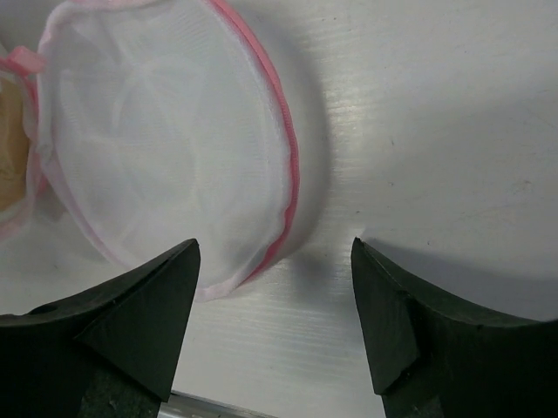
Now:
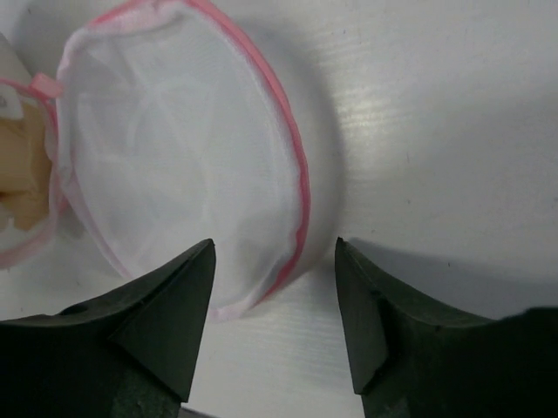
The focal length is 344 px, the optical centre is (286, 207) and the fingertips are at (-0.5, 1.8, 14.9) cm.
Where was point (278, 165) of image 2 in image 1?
[269, 145]
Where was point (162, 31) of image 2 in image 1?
[151, 9]
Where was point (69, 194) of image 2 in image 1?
[49, 173]
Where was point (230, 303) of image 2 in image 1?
[217, 282]
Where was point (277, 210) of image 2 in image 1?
[265, 192]
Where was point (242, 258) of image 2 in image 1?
[229, 239]
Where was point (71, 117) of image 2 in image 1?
[53, 93]
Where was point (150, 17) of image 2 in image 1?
out of view
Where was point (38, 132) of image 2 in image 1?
[16, 109]
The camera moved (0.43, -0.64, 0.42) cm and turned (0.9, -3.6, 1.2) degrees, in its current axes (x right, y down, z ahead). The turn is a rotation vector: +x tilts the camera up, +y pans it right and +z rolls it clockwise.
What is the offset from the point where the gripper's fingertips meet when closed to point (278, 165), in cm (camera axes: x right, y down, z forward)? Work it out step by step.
Same point in image 1: (269, 145)
Lens distortion: small, but the parallax is too slight for a reliable depth
Depth by eye: about 16.0 cm
Right of the camera = (x - centre x) * depth / focal length = (278 - 286) * 16.0 / 344 = -0.4 cm
Down from the camera = (y - centre y) * depth / focal length = (165 - 207) * 16.0 / 344 = -2.0 cm
From the fingertips = (right, down, depth) - fingertips = (-0.4, -2.0, 16.0) - (-0.5, 1.8, 14.9) = (0.1, -3.8, 1.1) cm
Between the fingers? no
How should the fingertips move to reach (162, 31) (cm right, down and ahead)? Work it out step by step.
Same point in image 1: (151, 9)
Lens distortion: small
Without the rotation = (151, 9) rotated by (-0.9, 3.6, -1.2) degrees = (173, 23)
Parallax in x = 173 - 162 = 11 px
Pixels from centre = 173 - 286 = -113 px
Depth = (focal length * move right - pixels from centre * move ahead) / parallax = (344 * 0.43 - (-113) * 0.42) / 11 = (147.92 - (-47.46)) / 11 = 195.38 / 11 = 17.8 cm
Right of the camera = (x - centre x) * depth / focal length = (162 - 286) * 17.8 / 344 = -6.4 cm
Down from the camera = (y - centre y) * depth / focal length = (31 - 207) * 17.8 / 344 = -9.1 cm
From the fingertips = (right, down, depth) - fingertips = (-6.4, -9.1, 17.8) - (-0.5, 1.8, 14.9) = (-5.9, -10.9, 2.9) cm
Between the fingers? no
